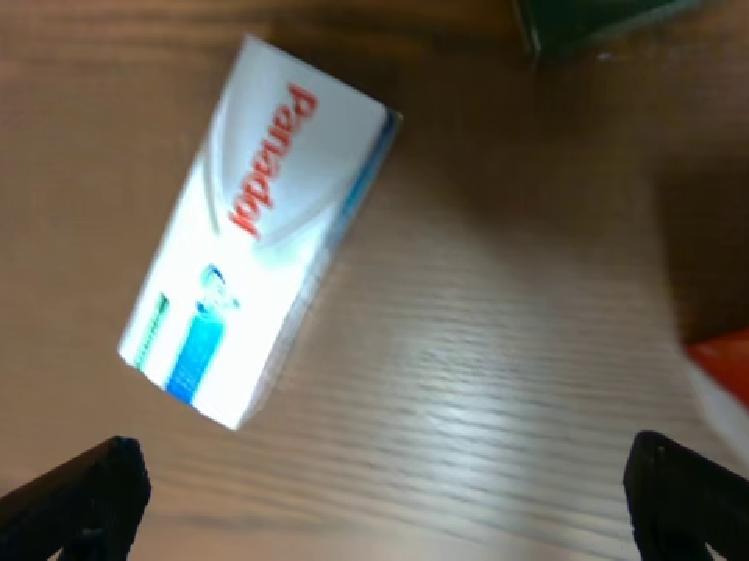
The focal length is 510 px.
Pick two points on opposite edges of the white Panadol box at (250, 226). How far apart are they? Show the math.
True size ≈ 12.1 cm
Endpoints: (168, 392), (326, 75)
Size in pixels = √((326 - 168)² + (392 - 75)²) = 354 px
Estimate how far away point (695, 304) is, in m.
0.162
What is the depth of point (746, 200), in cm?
15.4
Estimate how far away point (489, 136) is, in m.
0.166
